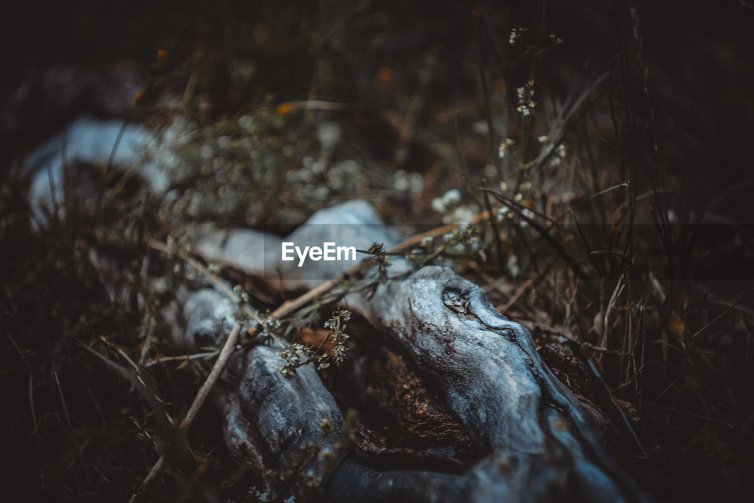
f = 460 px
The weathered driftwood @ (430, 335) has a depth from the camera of 0.39 m.
